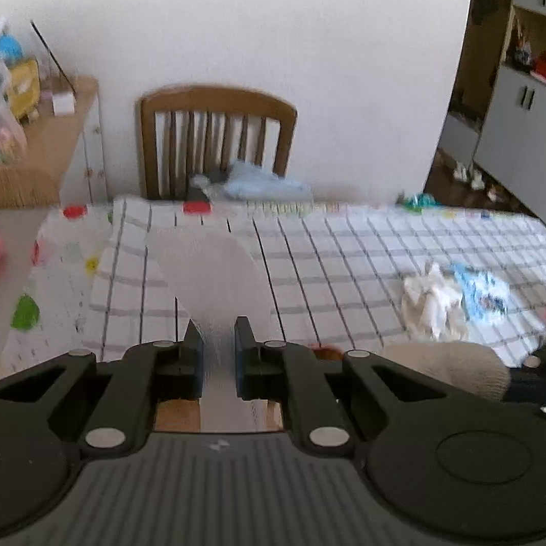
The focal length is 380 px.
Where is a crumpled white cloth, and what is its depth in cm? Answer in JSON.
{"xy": [431, 303], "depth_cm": 41.1}
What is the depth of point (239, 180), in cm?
104.4
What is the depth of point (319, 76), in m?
1.117
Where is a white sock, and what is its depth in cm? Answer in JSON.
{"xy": [212, 272], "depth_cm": 15.4}
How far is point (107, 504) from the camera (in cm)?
4.1
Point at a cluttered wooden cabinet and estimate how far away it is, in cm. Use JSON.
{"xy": [44, 134], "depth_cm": 72.1}
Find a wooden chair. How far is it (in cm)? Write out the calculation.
Pixel: (217, 134)
Edges: (138, 145), (293, 137)
Size in the image = √((293 - 138)² + (145 - 137)²) = 155 px
Physical size ≈ 45.1 cm
Distance = focal length × physical size / size in the image = 380 × 45.1 / 155 = 110.6 cm
